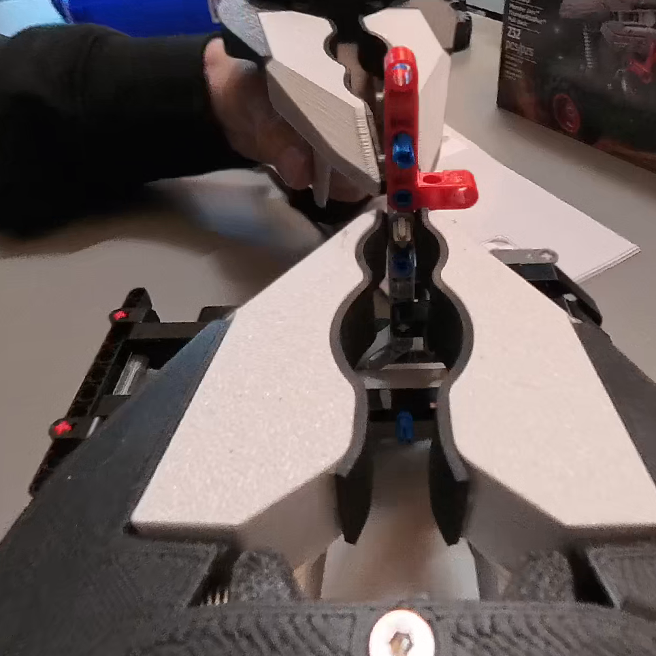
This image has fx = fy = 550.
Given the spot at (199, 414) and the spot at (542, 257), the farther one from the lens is the spot at (542, 257).
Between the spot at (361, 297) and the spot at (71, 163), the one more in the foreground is the spot at (361, 297).
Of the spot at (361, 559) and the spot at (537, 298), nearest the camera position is the spot at (537, 298).
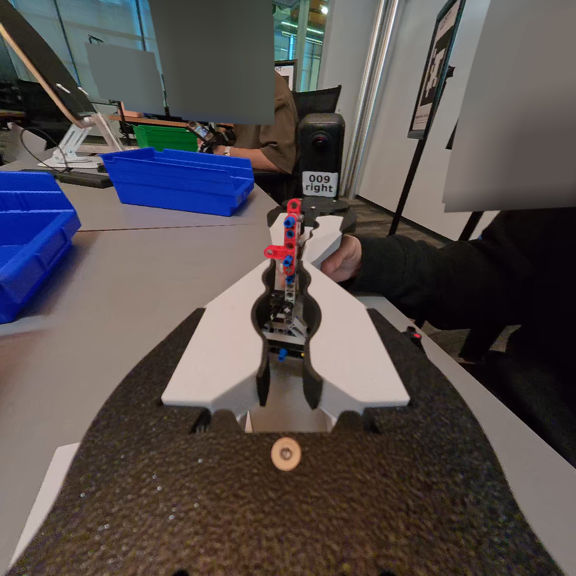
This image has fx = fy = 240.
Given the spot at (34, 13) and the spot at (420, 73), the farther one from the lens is the spot at (34, 13).
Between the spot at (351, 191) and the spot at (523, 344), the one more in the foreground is the spot at (523, 344).
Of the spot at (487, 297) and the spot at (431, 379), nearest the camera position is the spot at (431, 379).
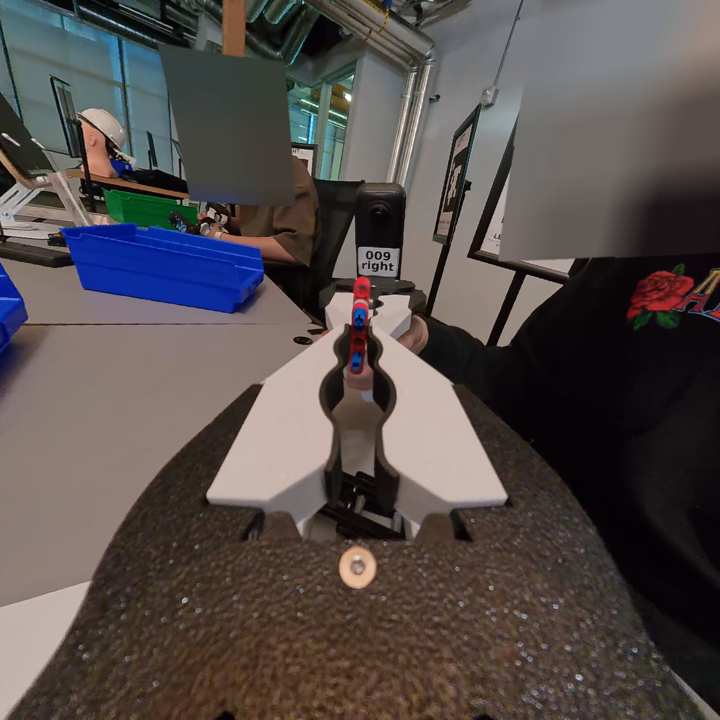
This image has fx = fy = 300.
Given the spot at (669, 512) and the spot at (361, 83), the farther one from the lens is the spot at (361, 83).
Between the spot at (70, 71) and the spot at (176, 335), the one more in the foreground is the spot at (176, 335).
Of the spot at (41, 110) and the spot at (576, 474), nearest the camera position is the spot at (576, 474).
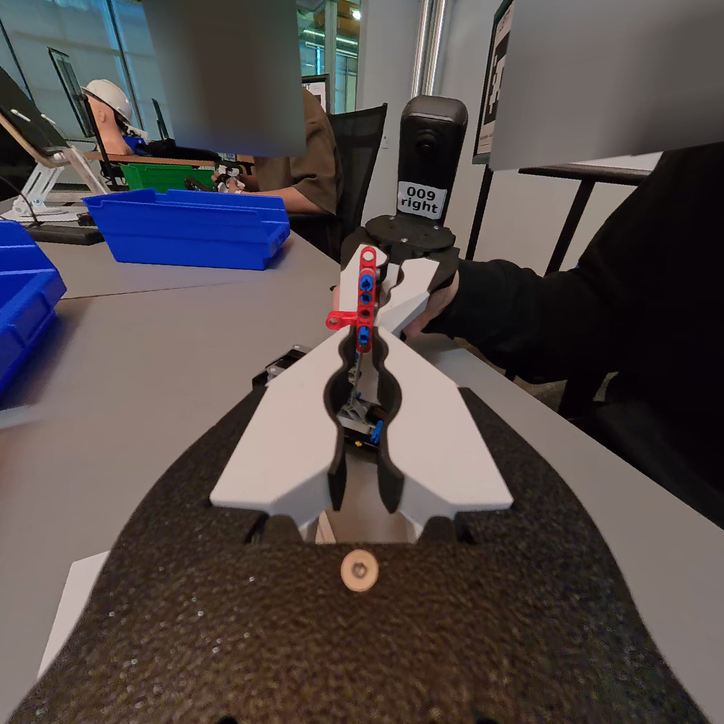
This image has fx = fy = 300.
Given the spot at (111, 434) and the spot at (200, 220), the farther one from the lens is the spot at (200, 220).
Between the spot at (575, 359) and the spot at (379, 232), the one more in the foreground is the spot at (379, 232).
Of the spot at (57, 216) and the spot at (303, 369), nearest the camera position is the spot at (303, 369).
